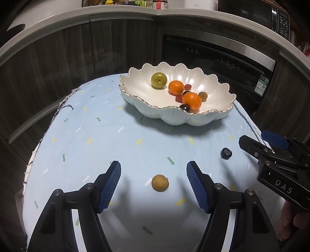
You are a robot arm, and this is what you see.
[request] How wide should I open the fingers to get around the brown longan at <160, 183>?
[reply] Close to 2.3 cm.
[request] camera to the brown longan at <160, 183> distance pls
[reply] Somewhere near 14.3 cm.
